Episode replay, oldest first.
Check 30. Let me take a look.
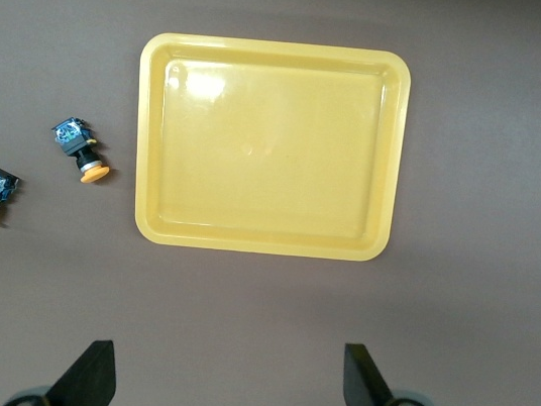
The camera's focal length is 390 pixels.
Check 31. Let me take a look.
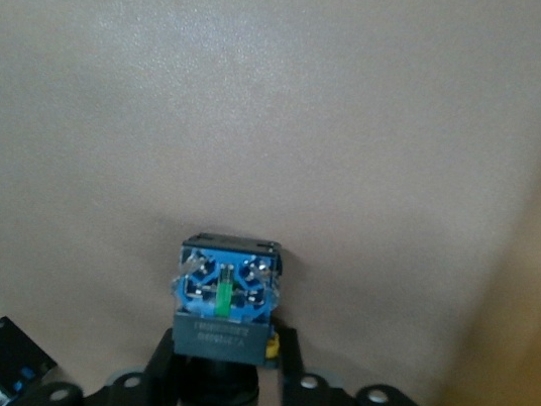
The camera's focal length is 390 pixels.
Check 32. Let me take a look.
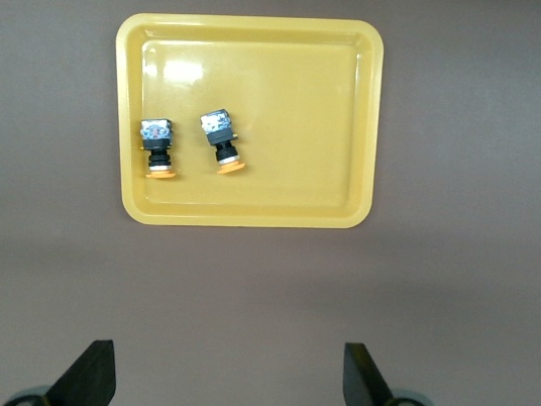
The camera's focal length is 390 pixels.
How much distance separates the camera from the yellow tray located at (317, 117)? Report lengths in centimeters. approximately 53.2 cm
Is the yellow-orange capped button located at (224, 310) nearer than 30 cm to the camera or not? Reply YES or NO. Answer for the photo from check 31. YES
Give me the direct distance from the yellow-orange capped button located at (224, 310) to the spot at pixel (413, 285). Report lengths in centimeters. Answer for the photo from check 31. approximately 7.3 cm
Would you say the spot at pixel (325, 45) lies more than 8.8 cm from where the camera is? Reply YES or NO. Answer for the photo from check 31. YES
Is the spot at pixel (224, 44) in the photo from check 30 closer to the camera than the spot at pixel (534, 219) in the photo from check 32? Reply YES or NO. YES
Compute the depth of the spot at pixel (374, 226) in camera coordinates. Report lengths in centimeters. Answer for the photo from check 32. approximately 56.1 cm
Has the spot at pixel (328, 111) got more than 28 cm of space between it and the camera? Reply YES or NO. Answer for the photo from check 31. NO
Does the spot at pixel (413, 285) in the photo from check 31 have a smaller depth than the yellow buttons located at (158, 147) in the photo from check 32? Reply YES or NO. YES
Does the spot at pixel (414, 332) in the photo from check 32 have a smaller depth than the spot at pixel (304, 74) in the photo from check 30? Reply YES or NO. NO
